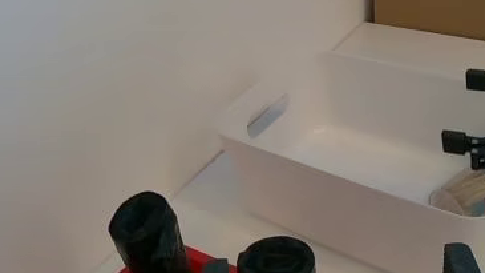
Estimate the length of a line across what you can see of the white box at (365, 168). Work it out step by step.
Actual span ~ 21.8 cm
Edge pixels: (342, 251), (396, 64)
Apparent span = sqrt((396 - 342)**2 + (251 - 64)**2) = 195 px
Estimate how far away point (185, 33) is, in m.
0.590
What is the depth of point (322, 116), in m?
0.687
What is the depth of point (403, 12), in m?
0.950
